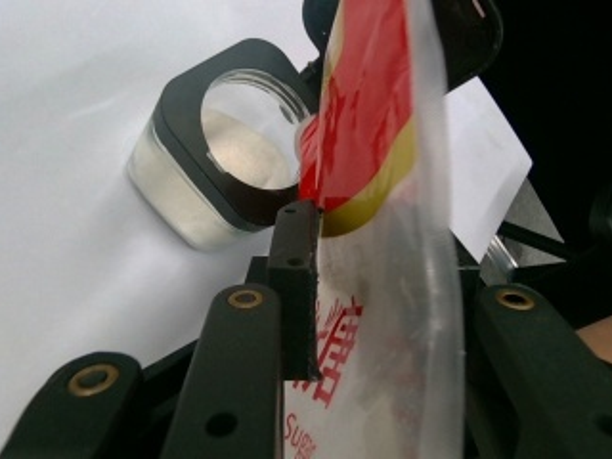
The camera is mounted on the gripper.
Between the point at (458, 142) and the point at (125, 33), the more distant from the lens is the point at (458, 142).
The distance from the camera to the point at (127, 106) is 9 inches.
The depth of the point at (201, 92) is 7 inches.
